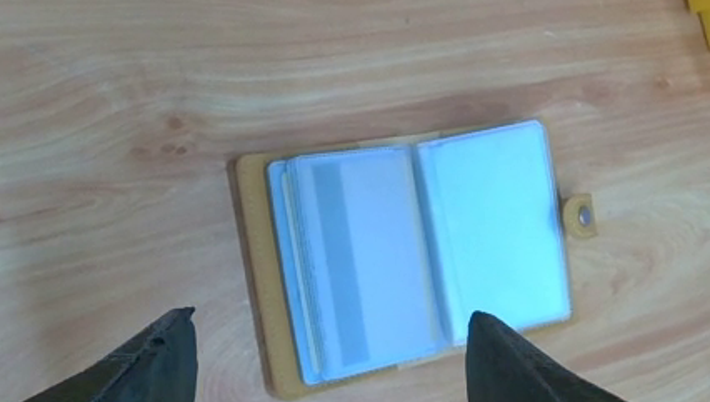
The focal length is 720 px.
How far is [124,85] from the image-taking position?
28.7cm

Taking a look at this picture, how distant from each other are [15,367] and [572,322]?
261mm

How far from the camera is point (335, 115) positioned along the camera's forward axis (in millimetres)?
324

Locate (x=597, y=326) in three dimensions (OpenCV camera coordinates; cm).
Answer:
(12.6, 6.5, 37.6)

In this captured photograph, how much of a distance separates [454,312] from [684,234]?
166mm

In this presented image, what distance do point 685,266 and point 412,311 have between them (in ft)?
0.60

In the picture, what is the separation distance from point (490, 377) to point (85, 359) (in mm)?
195

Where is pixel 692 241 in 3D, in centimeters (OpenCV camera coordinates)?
(19.1, 2.3, 41.1)

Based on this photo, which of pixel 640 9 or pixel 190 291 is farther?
pixel 640 9

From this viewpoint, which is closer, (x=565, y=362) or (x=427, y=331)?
(x=427, y=331)

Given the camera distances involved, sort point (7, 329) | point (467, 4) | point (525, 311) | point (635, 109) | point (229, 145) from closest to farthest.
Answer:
point (7, 329)
point (229, 145)
point (525, 311)
point (467, 4)
point (635, 109)

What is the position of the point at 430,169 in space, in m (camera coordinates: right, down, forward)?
(0.034, -0.014, 0.329)

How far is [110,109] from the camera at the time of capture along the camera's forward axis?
284mm

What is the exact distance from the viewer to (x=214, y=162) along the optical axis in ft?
0.98

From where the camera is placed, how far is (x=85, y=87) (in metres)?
0.28

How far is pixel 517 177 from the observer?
33.6 cm

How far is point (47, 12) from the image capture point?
0.28 metres

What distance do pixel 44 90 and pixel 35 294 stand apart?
7.7 centimetres

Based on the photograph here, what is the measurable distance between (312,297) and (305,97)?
0.09 metres

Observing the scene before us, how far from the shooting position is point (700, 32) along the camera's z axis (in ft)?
1.41

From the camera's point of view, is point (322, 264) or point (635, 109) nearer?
point (322, 264)

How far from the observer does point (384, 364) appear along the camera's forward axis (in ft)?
1.01

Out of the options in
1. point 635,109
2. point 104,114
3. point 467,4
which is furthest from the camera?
point 635,109
